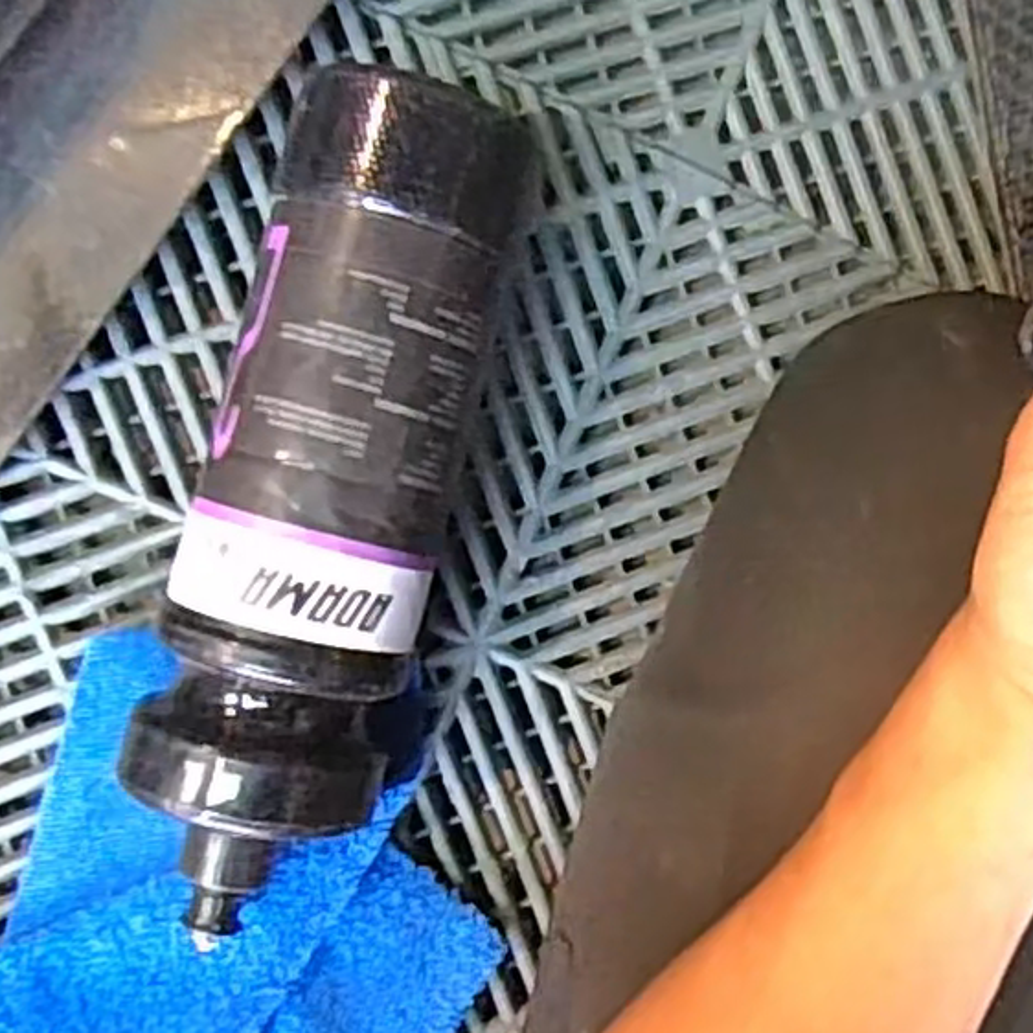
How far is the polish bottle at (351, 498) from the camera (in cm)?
39.8
